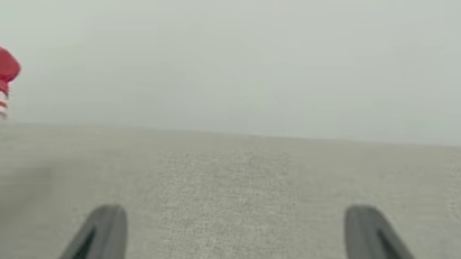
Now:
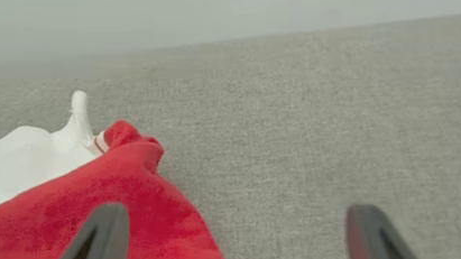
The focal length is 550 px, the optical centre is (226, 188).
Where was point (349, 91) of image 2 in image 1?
[425, 208]
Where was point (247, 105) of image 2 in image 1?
[337, 206]
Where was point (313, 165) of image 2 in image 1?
out of view
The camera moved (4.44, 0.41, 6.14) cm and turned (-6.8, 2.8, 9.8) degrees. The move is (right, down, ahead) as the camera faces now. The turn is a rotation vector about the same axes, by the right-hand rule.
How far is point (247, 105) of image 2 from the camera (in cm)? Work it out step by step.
In image 1: (337, 206)
Lens distortion: small
With the camera's turn undone = (337, 206) rotated by (6.8, -2.8, -9.8) degrees = (306, 124)
Shift in x = 306 - 247 = 59 px
Pixels from centre = 306 - 226 = 80 px
Depth = (focal length · move right - pixels from centre · move ahead) / shift = (550 · 4.44 - 80 · 6.14) / 59 = (2442 - 491.2) / 59 = 1950.8 / 59 = 33.1 cm
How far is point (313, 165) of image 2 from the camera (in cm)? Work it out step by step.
In image 1: out of view, so can't triangulate
Depth by eye ≈ 27.2 cm
